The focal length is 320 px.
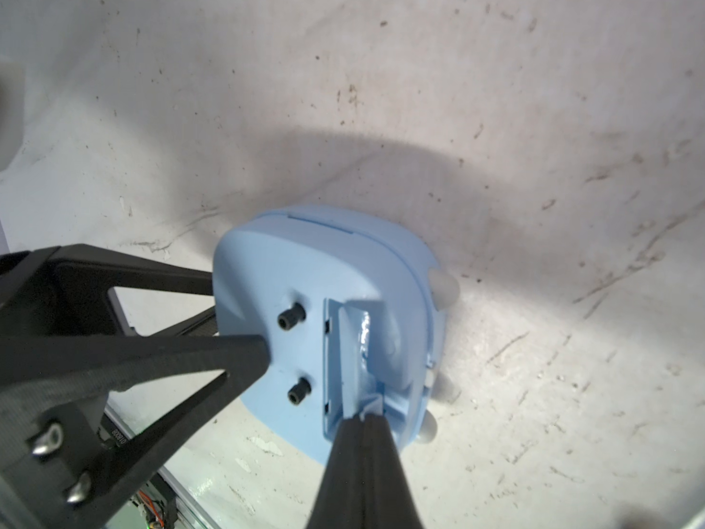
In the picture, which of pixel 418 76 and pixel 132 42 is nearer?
pixel 418 76

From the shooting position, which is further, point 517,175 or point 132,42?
point 132,42

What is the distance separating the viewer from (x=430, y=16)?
9.5 centimetres

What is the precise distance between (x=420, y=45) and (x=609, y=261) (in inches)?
3.29

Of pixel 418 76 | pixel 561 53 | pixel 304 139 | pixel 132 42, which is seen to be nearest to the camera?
pixel 561 53

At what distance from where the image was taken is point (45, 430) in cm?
9.4

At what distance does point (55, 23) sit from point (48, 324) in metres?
0.209

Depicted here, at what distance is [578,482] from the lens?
119 mm

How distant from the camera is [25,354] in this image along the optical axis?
91mm

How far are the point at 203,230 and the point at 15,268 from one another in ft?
0.267

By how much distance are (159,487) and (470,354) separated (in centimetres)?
42.6

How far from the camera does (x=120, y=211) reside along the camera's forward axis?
0.244 m

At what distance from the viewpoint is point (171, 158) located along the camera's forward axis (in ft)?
0.621

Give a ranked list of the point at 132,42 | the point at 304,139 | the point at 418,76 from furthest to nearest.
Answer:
the point at 132,42, the point at 304,139, the point at 418,76

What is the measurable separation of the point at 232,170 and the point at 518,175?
0.132 metres

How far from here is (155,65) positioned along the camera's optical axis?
0.171m

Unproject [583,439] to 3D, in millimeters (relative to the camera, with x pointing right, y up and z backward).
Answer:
(81, -57, -113)

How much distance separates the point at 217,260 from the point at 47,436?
0.220 feet

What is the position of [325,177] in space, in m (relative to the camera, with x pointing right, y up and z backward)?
(-0.011, 0.034, -0.135)

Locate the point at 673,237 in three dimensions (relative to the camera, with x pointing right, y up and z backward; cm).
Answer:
(8.5, 0.7, -8.3)

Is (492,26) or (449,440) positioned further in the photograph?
(449,440)

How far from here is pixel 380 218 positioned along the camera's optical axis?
0.127 metres

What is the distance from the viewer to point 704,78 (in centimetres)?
7.1
